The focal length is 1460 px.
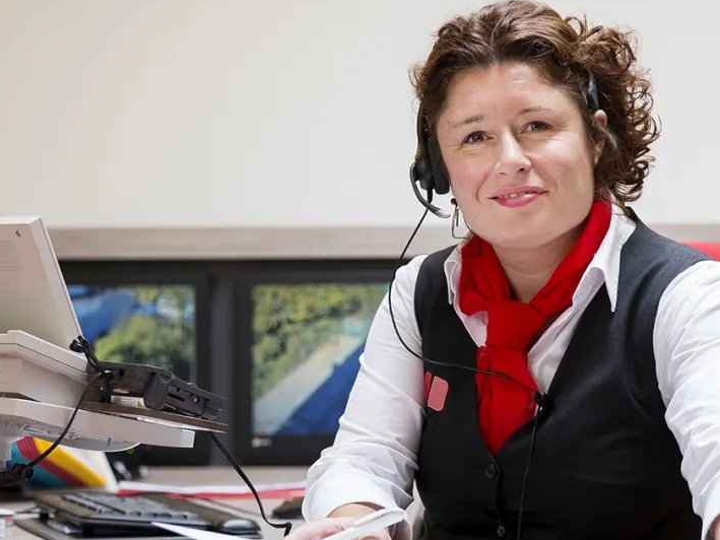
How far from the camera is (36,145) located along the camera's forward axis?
117 inches

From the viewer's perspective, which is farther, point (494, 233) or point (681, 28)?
point (681, 28)

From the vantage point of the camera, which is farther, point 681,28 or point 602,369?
point 681,28

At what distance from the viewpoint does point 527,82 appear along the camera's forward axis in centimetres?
161

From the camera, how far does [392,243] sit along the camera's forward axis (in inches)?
112

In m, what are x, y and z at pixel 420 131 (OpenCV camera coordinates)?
(0.07, -0.16, 1.74)

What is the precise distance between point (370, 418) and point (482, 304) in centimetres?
18

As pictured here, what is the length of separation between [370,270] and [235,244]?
278 mm

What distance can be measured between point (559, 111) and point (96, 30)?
5.21 feet

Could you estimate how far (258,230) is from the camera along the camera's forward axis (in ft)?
9.44

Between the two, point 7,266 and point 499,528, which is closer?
point 7,266

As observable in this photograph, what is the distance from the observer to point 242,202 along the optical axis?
9.74 feet

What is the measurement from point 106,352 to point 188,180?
394mm

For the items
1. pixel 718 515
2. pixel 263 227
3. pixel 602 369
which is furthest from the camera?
pixel 263 227

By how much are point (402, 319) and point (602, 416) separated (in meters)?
0.31

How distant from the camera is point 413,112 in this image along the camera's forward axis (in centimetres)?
289

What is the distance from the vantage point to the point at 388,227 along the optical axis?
2.85 meters

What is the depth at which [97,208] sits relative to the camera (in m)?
2.97

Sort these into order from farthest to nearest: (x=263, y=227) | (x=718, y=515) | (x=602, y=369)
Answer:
(x=263, y=227)
(x=602, y=369)
(x=718, y=515)

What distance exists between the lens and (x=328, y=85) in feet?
9.71

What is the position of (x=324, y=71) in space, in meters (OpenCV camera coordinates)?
(-0.07, -0.40, 2.96)

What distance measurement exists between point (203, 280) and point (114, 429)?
5.28 feet

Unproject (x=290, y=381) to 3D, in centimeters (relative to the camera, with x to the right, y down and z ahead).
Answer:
(-14, 23, 299)
